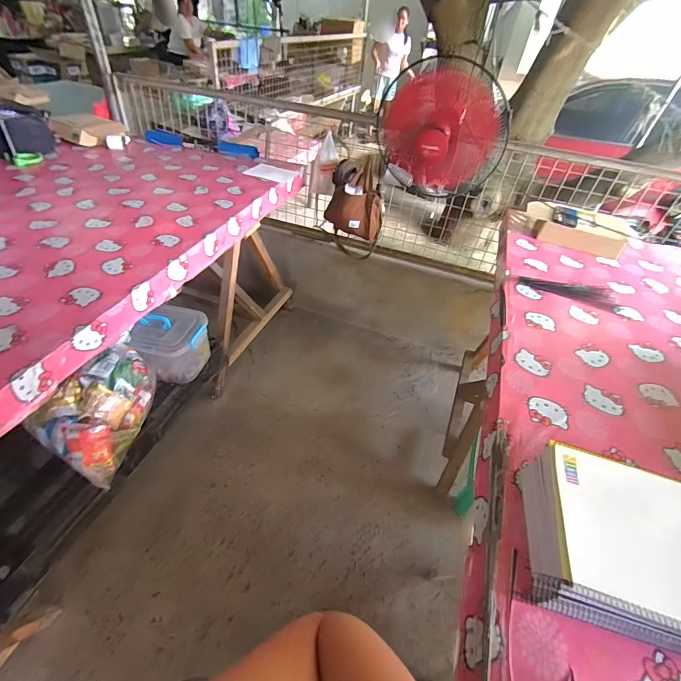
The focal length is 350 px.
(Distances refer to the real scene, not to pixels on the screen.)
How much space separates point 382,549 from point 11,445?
129.9 centimetres

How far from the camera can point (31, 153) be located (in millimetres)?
1410

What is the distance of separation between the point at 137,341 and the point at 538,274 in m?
1.359

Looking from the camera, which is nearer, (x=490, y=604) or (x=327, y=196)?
(x=490, y=604)

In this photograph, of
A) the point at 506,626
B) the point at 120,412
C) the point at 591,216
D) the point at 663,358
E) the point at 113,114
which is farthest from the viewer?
the point at 113,114

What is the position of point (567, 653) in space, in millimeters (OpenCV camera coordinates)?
(283, 391, 429)

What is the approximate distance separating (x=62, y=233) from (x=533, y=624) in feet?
4.743

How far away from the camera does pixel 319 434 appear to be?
5.160ft

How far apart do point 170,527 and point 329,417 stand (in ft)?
2.539

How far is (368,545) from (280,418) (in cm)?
65.8

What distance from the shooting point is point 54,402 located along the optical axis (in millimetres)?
957

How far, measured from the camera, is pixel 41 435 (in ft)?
3.205

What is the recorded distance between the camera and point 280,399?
1693mm

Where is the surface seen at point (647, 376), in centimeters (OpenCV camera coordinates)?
(73.0, 8.8, 84.8)

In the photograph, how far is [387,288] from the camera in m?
1.962

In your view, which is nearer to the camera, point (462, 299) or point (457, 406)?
point (457, 406)

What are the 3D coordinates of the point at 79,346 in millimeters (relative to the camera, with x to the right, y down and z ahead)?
(-589, 15, 760)

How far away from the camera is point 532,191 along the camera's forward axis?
149.4 centimetres

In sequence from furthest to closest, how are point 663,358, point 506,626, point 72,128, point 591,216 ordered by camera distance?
point 72,128, point 591,216, point 663,358, point 506,626

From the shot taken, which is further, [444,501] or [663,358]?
[444,501]

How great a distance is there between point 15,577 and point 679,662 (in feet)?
4.372

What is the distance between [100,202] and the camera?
119.9 cm

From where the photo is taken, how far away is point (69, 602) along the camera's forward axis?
1020mm
